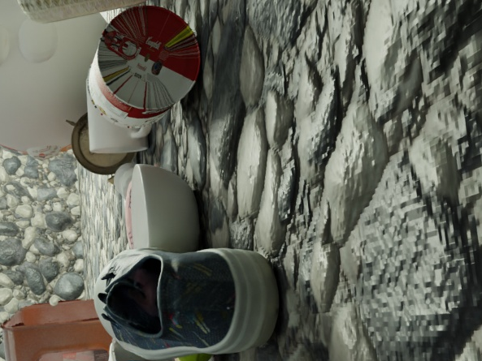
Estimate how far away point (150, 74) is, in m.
0.62
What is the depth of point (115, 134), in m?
0.88
